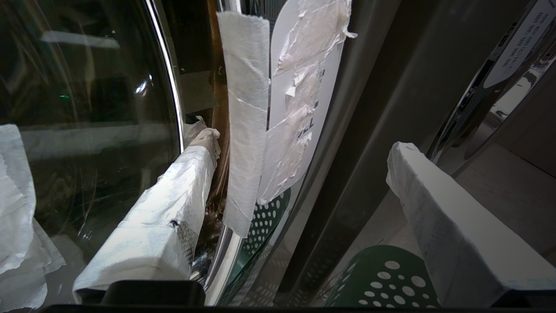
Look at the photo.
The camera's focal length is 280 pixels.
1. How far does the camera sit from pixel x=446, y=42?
8.4in.
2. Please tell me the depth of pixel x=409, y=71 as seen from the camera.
8.9in.
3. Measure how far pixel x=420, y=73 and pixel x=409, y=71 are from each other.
0.4in.
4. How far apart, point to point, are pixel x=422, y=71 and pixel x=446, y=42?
1.0in.
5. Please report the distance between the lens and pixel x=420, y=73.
9.0in.
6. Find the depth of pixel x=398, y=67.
8.8in.
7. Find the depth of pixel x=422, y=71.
9.0in.
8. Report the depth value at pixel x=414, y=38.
8.3in.
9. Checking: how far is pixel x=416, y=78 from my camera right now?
9.1in.
